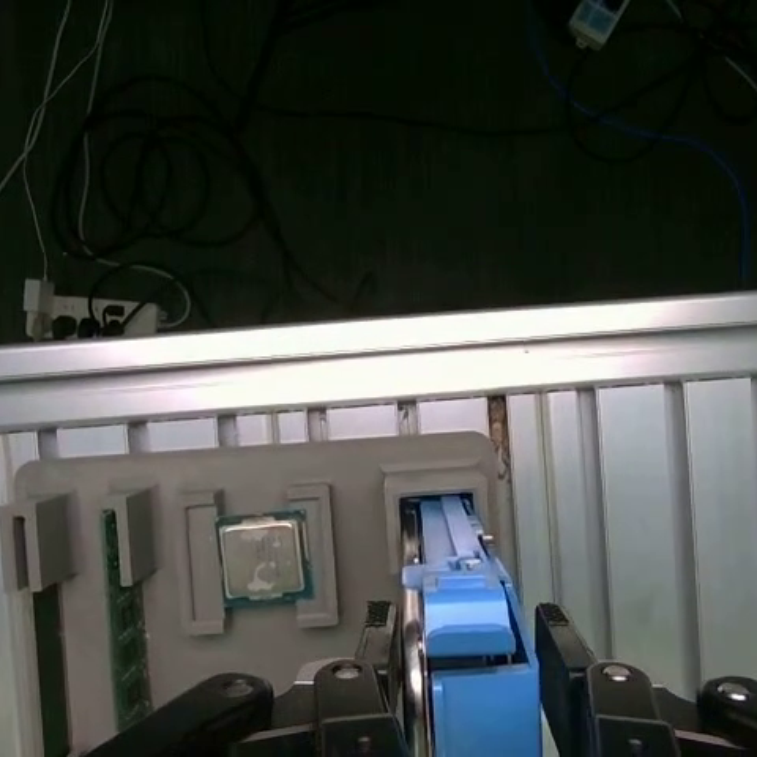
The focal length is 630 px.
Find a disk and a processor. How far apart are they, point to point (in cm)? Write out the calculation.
Disk: at (453, 544), depth ~ 17.8 cm
Processor: at (264, 555), depth ~ 25.5 cm
Gap across the image ~ 7.8 cm
Depth gap = 25.5 - 17.8 = 7.7 cm
Total distance = sqrt(gap across the image**2 + depth gap**2) = sqrt(7.8**2 + 7.7**2) = 11.0 cm
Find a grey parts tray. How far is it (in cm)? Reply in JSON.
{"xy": [76, 489], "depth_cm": 26.5}
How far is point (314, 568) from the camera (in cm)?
25.9
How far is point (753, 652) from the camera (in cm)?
28.2
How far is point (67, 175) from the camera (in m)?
1.105
